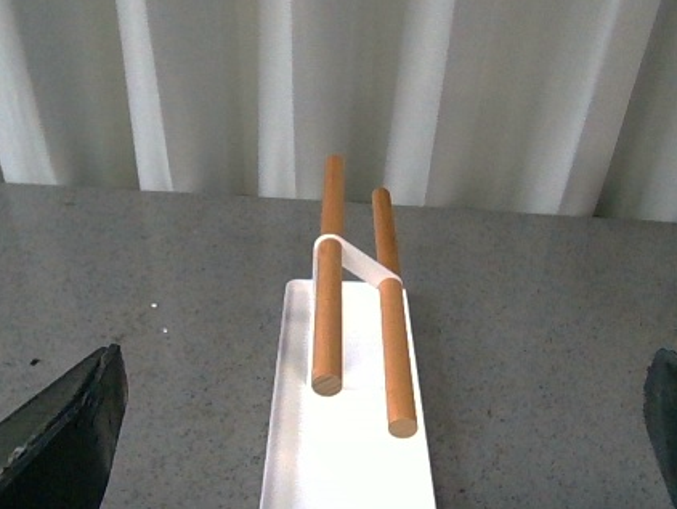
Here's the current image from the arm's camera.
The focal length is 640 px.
Given the gripper's current pointing direction, how far ahead of the fingertips is the tray at (345, 488)? (in inches) Answer in a sentence. Answer: Along where the gripper points, the separation between its tips and the tray at (345, 488) is 7.6 inches.
In the gripper's camera frame: up or down to point at the tray at (345, 488)? Answer in a sentence. Answer: In the wrist camera image, pointing straight at the tray at (345, 488) requires the gripper to move down.
